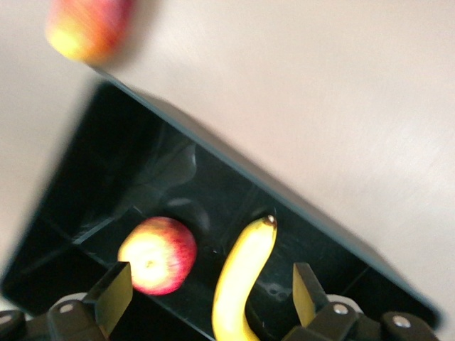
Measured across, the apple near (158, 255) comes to 71 mm.
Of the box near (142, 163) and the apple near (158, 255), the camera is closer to the apple.
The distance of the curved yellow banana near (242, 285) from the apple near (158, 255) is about 89 mm.
